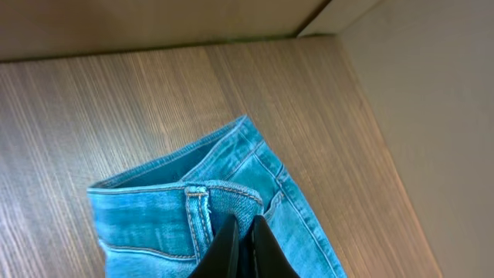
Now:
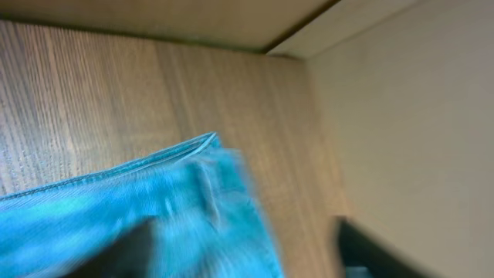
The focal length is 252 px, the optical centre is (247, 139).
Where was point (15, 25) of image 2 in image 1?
[121, 55]
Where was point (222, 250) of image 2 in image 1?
[275, 197]
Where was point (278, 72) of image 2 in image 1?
[309, 51]
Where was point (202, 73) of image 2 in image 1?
[243, 64]
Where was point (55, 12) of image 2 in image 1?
[141, 41]
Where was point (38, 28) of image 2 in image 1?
[133, 55]
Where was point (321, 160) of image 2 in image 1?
[361, 123]
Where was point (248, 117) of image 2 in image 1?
[286, 93]
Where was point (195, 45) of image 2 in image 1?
[235, 42]
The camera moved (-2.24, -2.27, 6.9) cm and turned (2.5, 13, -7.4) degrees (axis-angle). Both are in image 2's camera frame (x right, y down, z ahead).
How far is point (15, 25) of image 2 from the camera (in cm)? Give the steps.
Match in image 1: (121, 55)
Lens distortion: small
With the camera's turn undone = (121, 55) rotated by (-2.5, -13, 7.4) degrees = (56, 34)
Parallax in x = 56 − 15 = 41 px
Pixels from centre = 56 − 247 = -191 px
Depth = (focal length × move right − pixels from centre × move ahead) ÷ parallax = (252 × (-2.24) − (-191) × 6.9) ÷ 41 = (-564.48 − (-1317.9)) ÷ 41 = 753.42 ÷ 41 = 18.4 cm
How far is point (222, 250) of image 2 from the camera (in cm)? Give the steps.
Match in image 1: (275, 197)
Lens distortion: small
With the camera's turn undone = (275, 197) rotated by (-2.5, -13, 7.4) degrees = (209, 208)
Parallax in y = 208 − 250 = -42 px
Pixels from centre = 208 − 139 = 69 px
Depth = (focal length × move down − pixels from centre × move ahead) ÷ parallax = (252 × (-2.27) − 69 × 6.9) ÷ (-42) = (-572.04 − 476.1) ÷ (-42) = -1048.14 ÷ (-42) = 25.0 cm
